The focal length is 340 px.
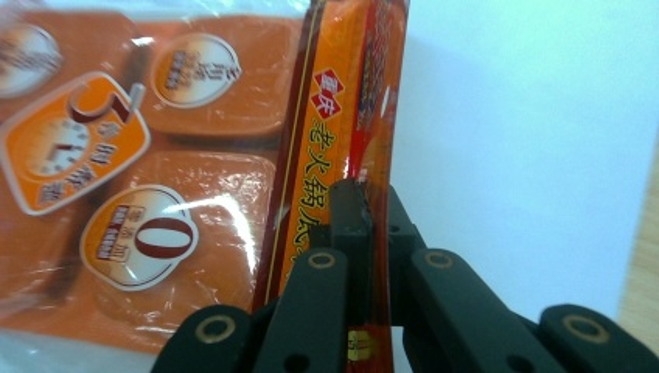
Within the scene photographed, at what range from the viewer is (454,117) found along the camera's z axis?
162mm

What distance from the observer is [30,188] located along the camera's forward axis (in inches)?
4.92

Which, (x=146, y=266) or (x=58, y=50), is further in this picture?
(x=58, y=50)

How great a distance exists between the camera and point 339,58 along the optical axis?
14.0 centimetres

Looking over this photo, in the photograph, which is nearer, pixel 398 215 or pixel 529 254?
pixel 398 215

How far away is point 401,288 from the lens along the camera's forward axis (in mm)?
77

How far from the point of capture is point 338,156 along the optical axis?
0.127 meters

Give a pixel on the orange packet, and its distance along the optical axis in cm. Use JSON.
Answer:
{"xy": [154, 156], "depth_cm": 13.1}

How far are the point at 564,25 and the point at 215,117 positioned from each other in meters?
0.184

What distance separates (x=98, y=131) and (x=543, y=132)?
0.193 metres

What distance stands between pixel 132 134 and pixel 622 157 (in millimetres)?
212

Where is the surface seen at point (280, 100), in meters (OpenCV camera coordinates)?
(-0.020, -0.036, 0.140)

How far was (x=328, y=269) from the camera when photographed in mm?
69

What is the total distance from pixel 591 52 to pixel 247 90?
0.173 metres

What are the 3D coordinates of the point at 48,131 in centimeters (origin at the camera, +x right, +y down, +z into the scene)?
(-11.1, -2.2, 13.2)

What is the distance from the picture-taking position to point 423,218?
0.147 meters

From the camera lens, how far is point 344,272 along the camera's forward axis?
0.068 meters

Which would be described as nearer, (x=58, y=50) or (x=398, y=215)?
(x=398, y=215)
